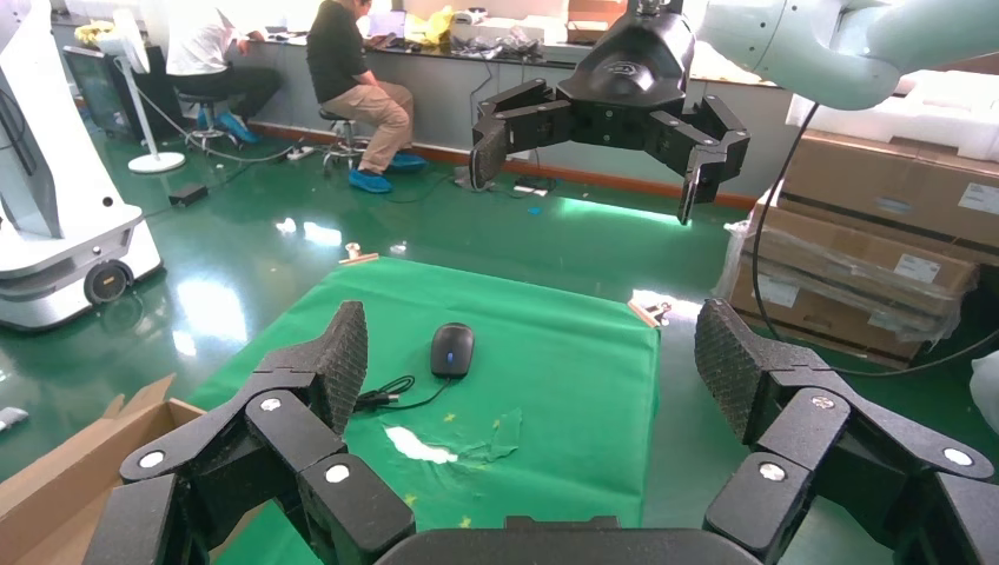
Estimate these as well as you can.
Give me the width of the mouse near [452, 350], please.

~5.9 centimeters.

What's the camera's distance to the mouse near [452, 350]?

~73.3 centimeters.

